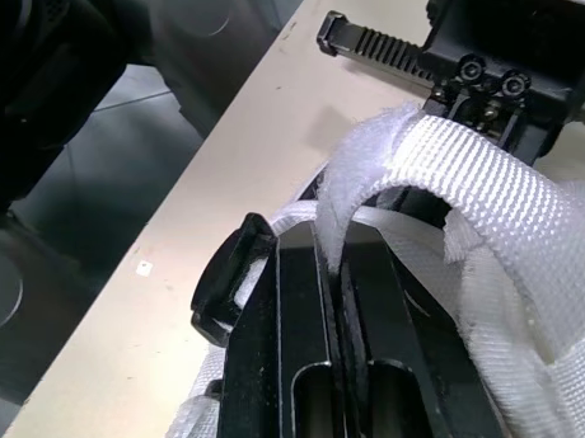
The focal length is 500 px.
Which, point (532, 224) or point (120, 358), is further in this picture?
point (120, 358)

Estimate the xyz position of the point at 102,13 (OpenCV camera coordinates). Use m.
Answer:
(-0.124, -0.134, 0.315)

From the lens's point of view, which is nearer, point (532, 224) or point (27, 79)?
point (532, 224)

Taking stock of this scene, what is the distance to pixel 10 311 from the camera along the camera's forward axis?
294 millimetres

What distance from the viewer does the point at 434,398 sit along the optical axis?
59mm

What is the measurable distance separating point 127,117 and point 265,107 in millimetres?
748

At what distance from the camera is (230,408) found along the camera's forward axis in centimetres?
6.2

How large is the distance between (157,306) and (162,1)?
22.0cm

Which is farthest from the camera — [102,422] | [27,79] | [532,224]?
[27,79]

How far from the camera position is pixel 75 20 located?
0.928ft

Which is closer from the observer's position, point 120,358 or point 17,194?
point 120,358

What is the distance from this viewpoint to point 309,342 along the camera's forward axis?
0.214 feet

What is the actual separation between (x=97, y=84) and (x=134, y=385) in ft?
0.707

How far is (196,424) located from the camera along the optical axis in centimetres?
10.4

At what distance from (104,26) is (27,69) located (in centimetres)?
6.4

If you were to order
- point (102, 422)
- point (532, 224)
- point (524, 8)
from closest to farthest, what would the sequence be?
point (532, 224)
point (524, 8)
point (102, 422)

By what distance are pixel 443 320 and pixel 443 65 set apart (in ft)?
0.220

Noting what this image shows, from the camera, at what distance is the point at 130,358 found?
0.587 feet

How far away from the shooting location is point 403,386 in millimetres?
62

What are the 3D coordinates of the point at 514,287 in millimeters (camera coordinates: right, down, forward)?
(33, 10, 74)

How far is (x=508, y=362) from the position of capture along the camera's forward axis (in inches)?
2.82

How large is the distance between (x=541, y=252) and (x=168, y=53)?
1.041 feet

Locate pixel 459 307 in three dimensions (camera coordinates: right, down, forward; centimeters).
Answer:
(2.6, 1.4, 7.6)
